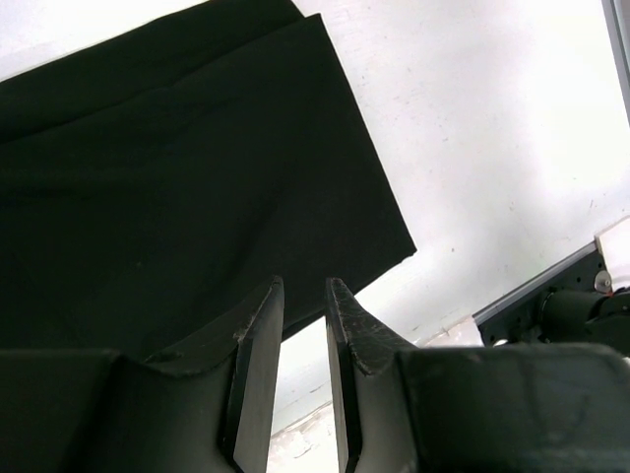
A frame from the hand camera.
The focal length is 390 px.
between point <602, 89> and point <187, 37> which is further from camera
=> point <602, 89>
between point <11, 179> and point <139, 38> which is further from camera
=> point <139, 38>
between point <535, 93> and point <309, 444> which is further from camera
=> point <535, 93>
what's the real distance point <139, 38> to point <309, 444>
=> 347 mm
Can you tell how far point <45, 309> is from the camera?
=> 234 mm
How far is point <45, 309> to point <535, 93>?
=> 496 mm
